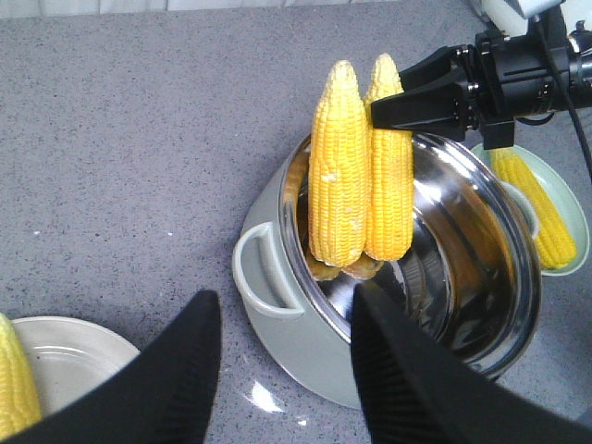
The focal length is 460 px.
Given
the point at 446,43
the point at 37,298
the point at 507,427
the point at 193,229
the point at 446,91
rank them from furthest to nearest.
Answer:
the point at 446,43 > the point at 193,229 > the point at 37,298 > the point at 446,91 > the point at 507,427

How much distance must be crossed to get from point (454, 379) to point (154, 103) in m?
0.495

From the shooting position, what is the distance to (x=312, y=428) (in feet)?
1.325

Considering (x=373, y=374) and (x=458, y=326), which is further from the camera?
(x=458, y=326)

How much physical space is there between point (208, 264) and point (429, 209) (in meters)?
0.233

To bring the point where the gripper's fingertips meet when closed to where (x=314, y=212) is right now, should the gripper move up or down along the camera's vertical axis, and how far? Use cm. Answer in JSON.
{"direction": "up", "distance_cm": 2.3}

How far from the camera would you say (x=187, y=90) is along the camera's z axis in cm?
54.1

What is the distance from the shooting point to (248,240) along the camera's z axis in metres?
0.327

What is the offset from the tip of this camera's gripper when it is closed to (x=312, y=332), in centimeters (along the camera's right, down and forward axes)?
(1.9, 6.2, 20.6)

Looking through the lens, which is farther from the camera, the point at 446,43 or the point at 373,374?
the point at 446,43

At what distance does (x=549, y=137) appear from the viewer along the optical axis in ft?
2.447

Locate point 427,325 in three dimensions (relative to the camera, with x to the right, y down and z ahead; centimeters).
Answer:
(13.9, 11.9, 45.0)

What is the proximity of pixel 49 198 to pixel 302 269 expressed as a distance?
10.10 inches

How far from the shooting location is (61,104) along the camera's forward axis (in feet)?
1.561

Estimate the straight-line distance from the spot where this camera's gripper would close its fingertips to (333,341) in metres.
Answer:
0.209

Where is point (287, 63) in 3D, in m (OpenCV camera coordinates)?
(0.002, -0.191, 0.623)

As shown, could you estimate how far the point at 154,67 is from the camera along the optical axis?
0.541 meters

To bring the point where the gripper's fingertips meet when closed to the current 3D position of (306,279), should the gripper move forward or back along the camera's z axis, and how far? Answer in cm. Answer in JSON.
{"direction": "forward", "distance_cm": 19.6}

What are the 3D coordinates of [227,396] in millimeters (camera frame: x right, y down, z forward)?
(-50, 164, 393)

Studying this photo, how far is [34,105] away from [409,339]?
0.483 meters

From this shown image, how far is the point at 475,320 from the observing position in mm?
404

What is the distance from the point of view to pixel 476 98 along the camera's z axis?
34.3cm

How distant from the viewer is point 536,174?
657 millimetres

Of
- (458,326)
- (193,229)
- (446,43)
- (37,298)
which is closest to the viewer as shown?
(37,298)

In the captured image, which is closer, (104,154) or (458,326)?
(458,326)

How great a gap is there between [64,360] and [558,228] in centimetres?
55.8

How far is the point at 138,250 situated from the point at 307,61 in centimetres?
36.2
